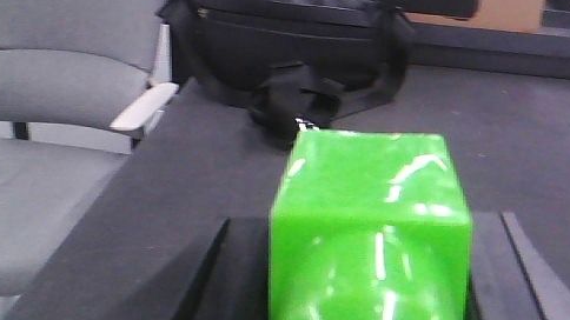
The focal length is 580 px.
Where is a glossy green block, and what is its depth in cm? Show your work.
Location: (371, 224)
Edge pixels: (271, 262), (469, 265)
Apparent size = √((469 - 271)² + (265 - 262)²) = 198 px
Physical size ≈ 3.1 cm
Depth = focal length × physical size / apparent size = 580 × 3.1 / 198 = 9.1 cm
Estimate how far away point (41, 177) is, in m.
1.21
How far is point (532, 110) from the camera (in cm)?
86.9
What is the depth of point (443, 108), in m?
0.85
